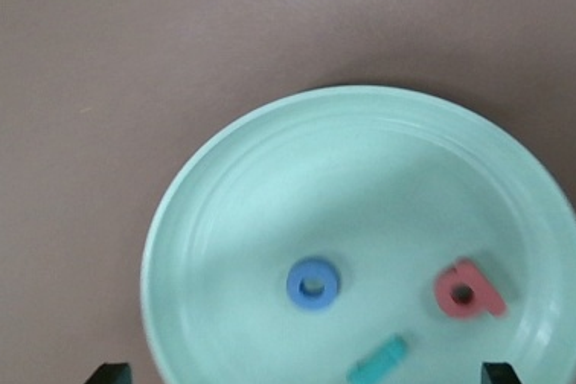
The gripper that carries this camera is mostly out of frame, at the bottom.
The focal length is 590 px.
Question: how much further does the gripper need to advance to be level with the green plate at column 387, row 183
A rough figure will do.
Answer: 10 cm.

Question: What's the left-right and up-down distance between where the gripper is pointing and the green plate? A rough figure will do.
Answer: Right: 3 cm; up: 4 cm.

